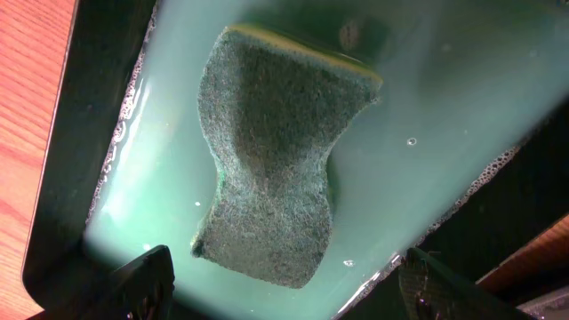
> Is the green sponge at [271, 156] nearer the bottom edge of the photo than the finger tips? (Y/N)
N.
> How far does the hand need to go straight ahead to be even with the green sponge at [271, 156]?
About 2.0 in.
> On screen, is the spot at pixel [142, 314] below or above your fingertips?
Below.
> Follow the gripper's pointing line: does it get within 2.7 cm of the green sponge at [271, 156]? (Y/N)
Y
